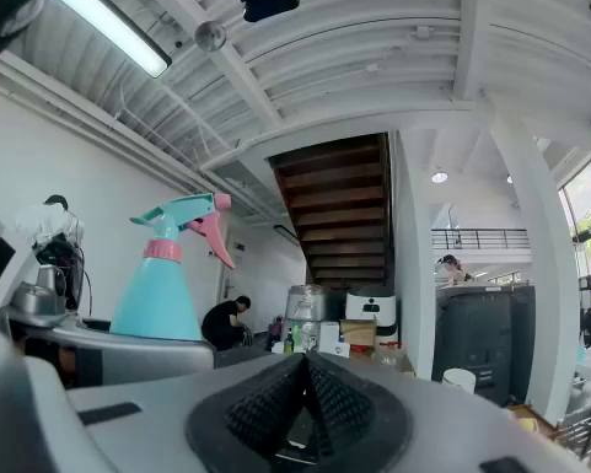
From where this photo was taken, how far away is the spot at pixel 450,267? Use a full sentence.
The spot at pixel 450,267 has a depth from the camera of 224 cm.
Estimate the real-world distance between the spot at pixel 327,324 and the spot at pixel 358,205. Use a full sentence.
The segment joining the spot at pixel 327,324 and the spot at pixel 358,205 has a length of 148 cm.
Which would the camera see as farther away: the spot at pixel 358,205 or the spot at pixel 379,308? Use a full sentence.
Comparing how far the spot at pixel 358,205 and the spot at pixel 379,308 are from the camera, the farther is the spot at pixel 358,205.
Estimate the distance from the camera to the spot at pixel 327,324. Use a full sentence.
The scene depth at the spot at pixel 327,324 is 153 cm.
